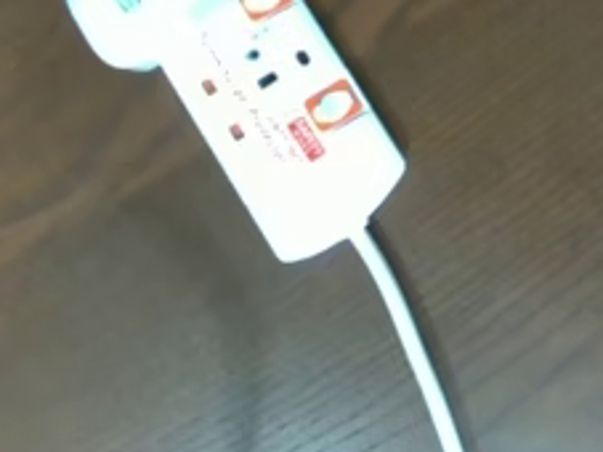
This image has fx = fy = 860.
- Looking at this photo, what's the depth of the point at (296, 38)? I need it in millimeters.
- Approximately 357 millimeters.
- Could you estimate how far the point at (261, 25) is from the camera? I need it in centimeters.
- It's about 35.5 centimeters away.
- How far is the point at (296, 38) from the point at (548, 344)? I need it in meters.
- Roughly 0.165 meters.
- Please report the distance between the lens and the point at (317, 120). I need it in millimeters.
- 355 millimeters, roughly.
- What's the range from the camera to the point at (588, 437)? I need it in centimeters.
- I'd say 37.6 centimeters.
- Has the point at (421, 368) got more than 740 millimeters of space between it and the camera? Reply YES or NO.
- NO.
